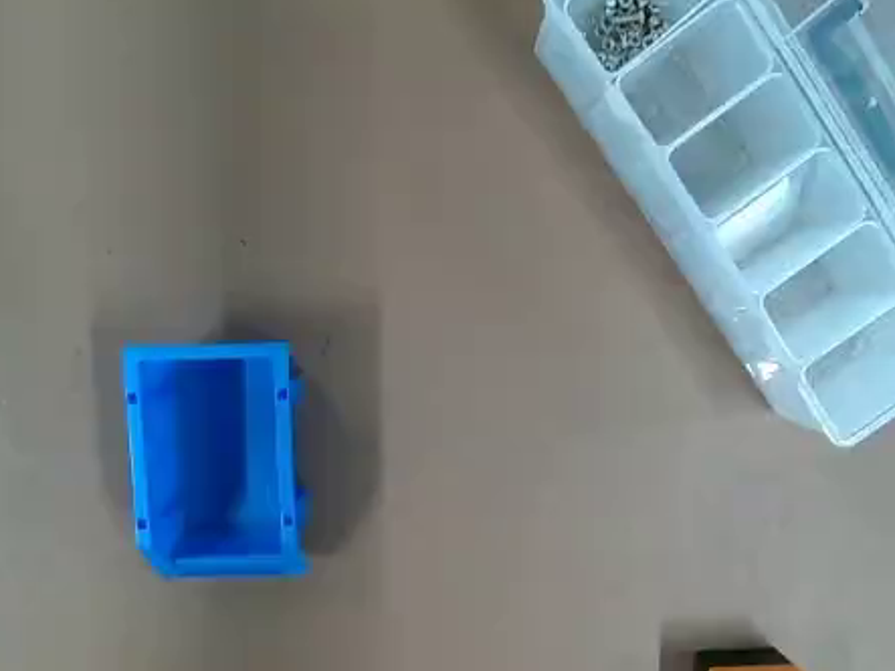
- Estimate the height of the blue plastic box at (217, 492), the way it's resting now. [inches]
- 3.1 inches
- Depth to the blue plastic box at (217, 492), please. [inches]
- 24.4 inches
